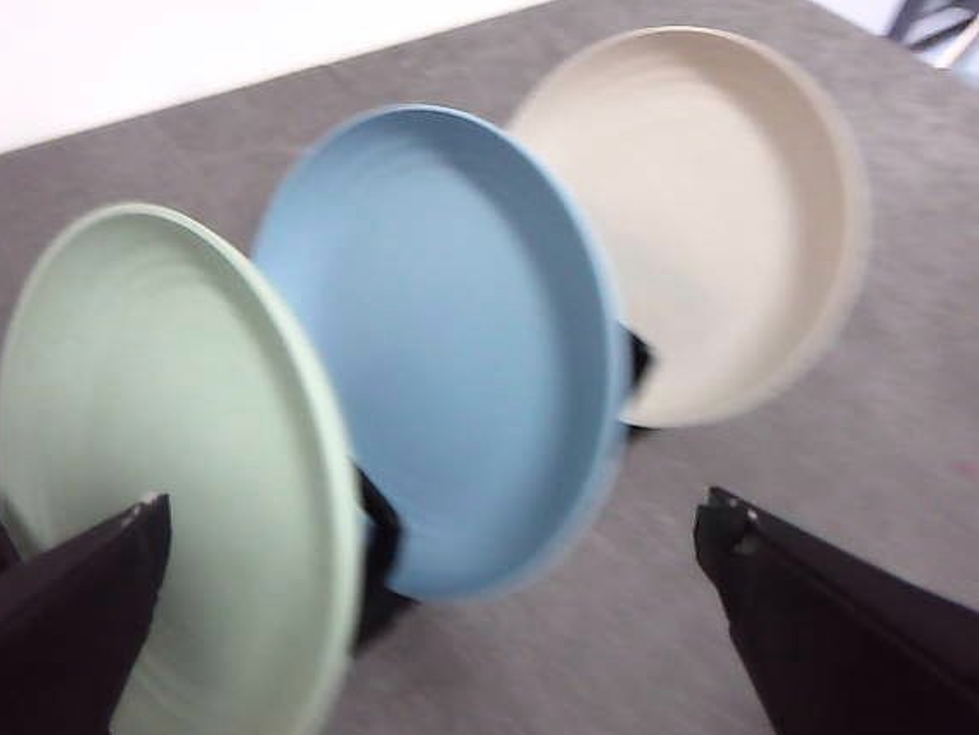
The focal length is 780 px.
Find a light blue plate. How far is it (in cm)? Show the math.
Position in the image: (450, 348)
Endpoints: (365, 113), (551, 558)
Span in pixels = sqrt((551 - 365)**2 + (558 - 113)**2) = 482 px
Physical span ~ 19.8 cm
Depth = focal length * physical span / span in pixels = 780 * 19.8 / 482 = 32.0 cm
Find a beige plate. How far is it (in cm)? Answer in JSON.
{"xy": [704, 220], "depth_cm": 41.7}
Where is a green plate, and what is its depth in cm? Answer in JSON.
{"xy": [168, 464], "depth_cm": 29.4}
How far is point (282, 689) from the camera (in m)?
0.235
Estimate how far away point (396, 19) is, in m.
0.695
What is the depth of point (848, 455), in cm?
45.1
